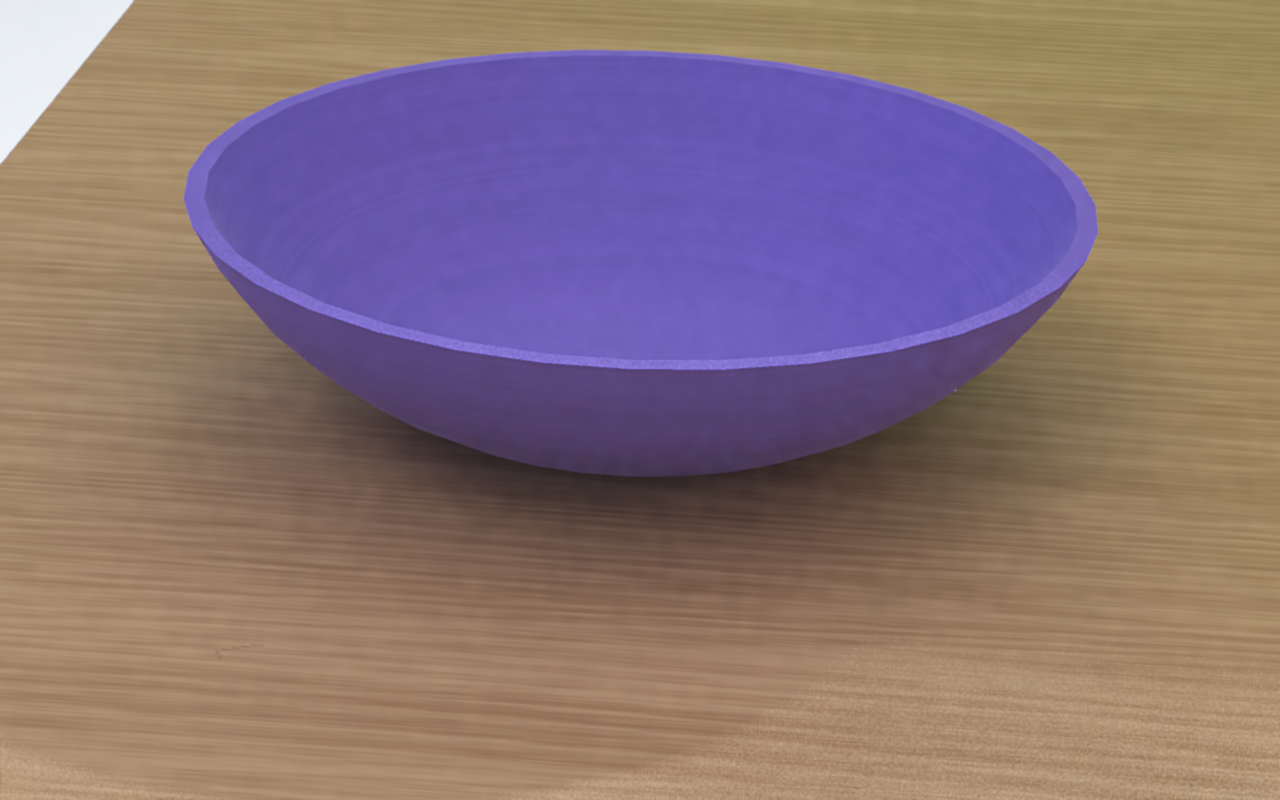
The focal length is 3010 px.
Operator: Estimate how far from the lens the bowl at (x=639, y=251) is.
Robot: 50.2 cm.
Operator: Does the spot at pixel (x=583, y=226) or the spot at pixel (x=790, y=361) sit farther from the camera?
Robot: The spot at pixel (x=583, y=226).
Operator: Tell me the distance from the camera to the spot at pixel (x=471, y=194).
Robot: 50.1 cm.
